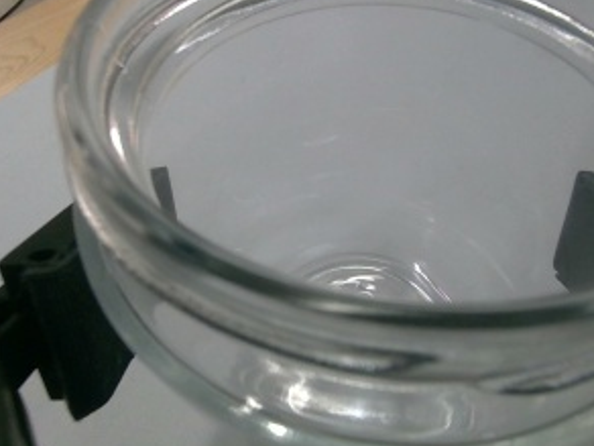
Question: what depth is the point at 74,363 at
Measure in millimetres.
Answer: I'd estimate 77 millimetres.

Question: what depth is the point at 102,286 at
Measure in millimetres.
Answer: I'd estimate 76 millimetres.

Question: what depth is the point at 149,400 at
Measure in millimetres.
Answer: I'd estimate 147 millimetres.

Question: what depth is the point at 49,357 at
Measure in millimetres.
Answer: I'd estimate 78 millimetres.

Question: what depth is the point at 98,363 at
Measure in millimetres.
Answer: I'd estimate 79 millimetres.

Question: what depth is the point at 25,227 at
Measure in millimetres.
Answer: I'd estimate 192 millimetres.

